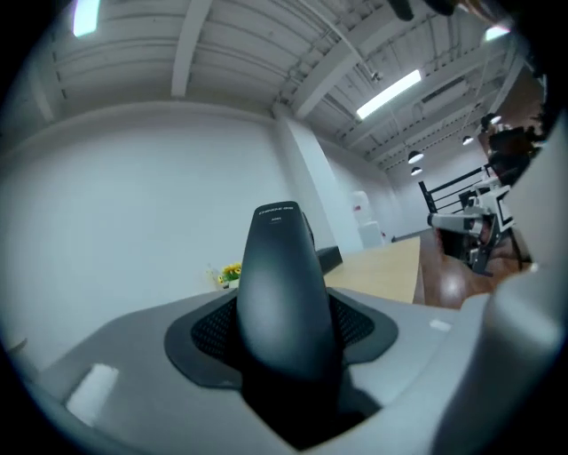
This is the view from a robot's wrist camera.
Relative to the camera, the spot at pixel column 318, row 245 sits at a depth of 56.9 inches.
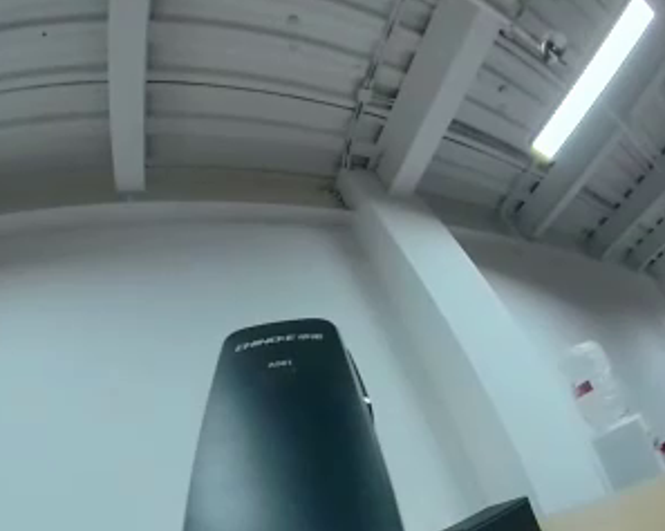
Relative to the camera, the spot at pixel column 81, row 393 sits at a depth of 37.5 inches.
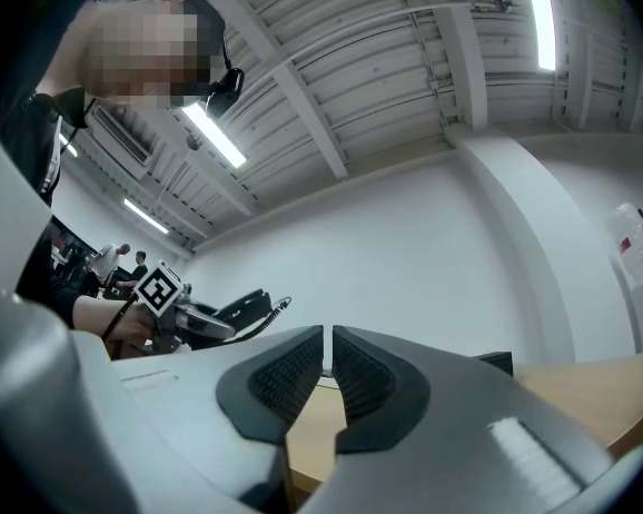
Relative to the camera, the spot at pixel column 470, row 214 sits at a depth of 39.8 inches.
